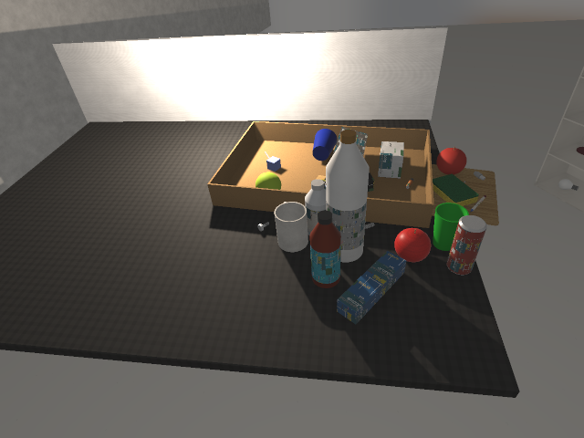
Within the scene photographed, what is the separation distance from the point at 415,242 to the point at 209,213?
0.564 metres

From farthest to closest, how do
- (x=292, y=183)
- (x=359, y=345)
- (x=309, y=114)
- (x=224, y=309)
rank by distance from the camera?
(x=309, y=114) → (x=292, y=183) → (x=224, y=309) → (x=359, y=345)

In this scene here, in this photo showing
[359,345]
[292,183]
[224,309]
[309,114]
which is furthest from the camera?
[309,114]

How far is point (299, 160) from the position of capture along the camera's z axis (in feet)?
4.073

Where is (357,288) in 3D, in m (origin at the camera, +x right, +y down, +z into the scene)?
(0.134, 0.143, 0.761)

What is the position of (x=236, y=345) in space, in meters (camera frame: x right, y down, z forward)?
(-0.108, 0.247, 0.726)

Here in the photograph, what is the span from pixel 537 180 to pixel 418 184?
4.397 ft

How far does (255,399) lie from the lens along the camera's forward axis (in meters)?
1.243

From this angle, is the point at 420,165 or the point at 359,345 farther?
the point at 420,165

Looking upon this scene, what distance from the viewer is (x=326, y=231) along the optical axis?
73.2 centimetres

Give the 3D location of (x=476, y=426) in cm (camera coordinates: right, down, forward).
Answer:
(56.4, 63.3, 113.3)

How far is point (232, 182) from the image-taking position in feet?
3.831

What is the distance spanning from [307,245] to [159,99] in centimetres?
98.7

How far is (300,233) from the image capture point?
88.2 centimetres

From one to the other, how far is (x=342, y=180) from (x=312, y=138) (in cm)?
61.8

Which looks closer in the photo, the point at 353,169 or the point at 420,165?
the point at 353,169

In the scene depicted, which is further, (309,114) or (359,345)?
(309,114)

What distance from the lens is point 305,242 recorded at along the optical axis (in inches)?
35.97

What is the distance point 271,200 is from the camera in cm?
101.7

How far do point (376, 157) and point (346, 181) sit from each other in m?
0.537

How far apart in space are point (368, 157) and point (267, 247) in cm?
50.9

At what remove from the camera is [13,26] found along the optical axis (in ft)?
7.267

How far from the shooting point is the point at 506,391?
0.629 m
